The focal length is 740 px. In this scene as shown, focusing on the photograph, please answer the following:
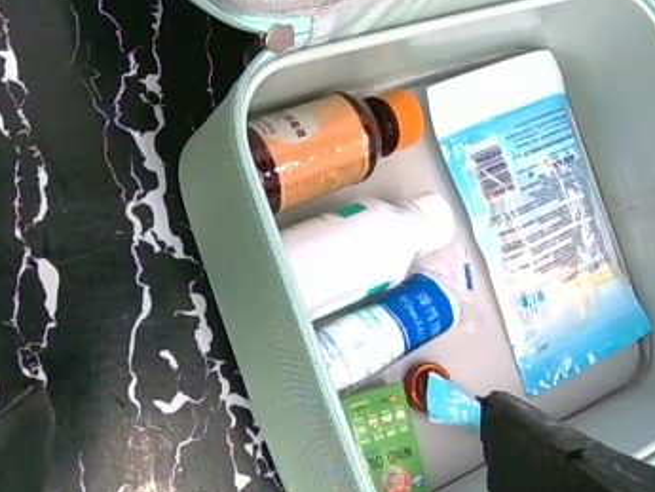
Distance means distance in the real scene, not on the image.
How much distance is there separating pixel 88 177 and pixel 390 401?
0.18 metres

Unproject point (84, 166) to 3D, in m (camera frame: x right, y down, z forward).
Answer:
(-0.112, -0.037, 0.337)

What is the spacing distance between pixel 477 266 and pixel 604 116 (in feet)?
0.40

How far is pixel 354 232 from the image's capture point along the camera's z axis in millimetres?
337

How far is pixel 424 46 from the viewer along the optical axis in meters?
0.35

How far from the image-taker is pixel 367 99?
365 millimetres

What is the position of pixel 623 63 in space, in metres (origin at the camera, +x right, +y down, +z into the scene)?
(0.157, -0.097, 0.417)

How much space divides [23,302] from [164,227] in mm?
73

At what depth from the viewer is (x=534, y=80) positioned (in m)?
0.42

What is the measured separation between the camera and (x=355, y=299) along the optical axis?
34.3 cm

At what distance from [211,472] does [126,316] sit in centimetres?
8.3

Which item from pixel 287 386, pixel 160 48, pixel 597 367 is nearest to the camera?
pixel 287 386

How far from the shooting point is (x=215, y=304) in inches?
13.89

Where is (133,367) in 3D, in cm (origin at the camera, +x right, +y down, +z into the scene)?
(-8.9, 5.6, 33.1)

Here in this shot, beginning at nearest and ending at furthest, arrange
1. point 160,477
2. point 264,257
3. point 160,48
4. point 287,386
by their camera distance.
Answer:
point 264,257
point 287,386
point 160,477
point 160,48

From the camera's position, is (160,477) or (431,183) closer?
(160,477)

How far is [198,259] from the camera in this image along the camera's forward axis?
0.35m

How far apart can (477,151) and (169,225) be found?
6.60 inches

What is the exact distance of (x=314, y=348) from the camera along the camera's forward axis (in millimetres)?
278

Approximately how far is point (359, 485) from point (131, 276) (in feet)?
0.47

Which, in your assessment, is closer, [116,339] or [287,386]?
[287,386]

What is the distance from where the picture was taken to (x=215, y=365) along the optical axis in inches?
13.68

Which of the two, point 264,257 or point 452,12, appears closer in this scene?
point 264,257
